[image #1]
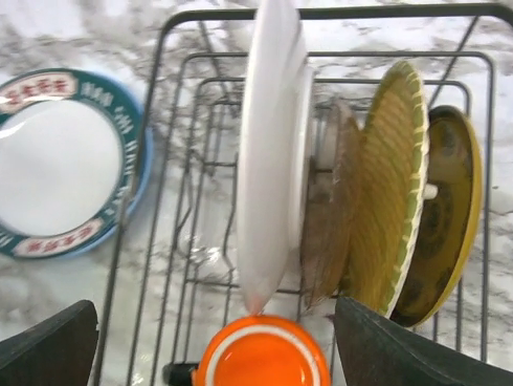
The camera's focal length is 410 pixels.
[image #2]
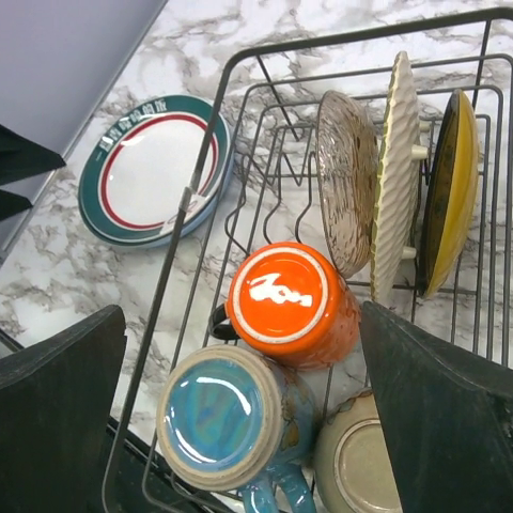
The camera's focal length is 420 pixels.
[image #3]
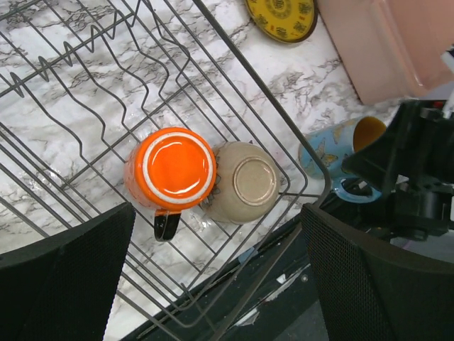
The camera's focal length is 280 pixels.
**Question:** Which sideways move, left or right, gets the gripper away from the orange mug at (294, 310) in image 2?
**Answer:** left

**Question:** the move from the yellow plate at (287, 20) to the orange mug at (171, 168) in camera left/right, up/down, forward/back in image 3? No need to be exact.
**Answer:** left 157 mm, down 259 mm and back 209 mm

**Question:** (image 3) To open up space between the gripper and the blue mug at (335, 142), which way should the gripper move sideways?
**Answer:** left

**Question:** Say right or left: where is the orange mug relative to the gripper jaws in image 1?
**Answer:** right

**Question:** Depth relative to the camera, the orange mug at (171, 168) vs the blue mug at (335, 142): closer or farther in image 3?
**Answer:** closer

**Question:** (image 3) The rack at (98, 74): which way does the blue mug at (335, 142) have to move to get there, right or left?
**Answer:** left

